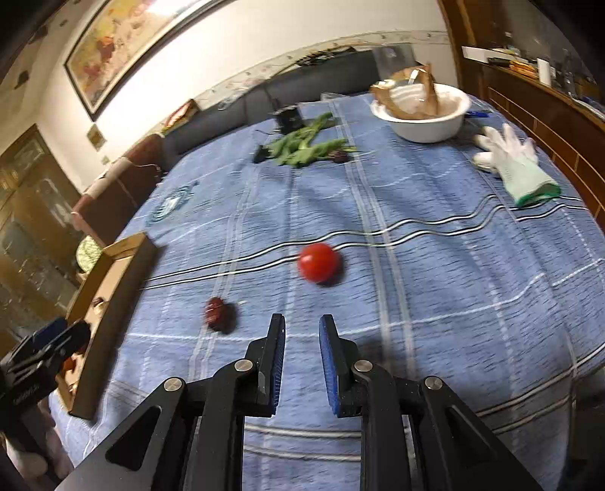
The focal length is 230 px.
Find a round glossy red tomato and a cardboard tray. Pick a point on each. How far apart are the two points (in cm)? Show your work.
Round glossy red tomato: pixel (318, 260), depth ≈ 17.1 cm
Cardboard tray: pixel (114, 277), depth ≈ 34.2 cm
Gap in the image plane ≈ 36.9 cm
Depth gap = 34.2 − 17.1 = 17.1 cm
Total distance = √(gap in the image plane² + depth gap²) = √(36.9² + 17.1²) = 40.7 cm
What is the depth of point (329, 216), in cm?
22.1
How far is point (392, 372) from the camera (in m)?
0.120
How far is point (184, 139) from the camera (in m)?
1.334
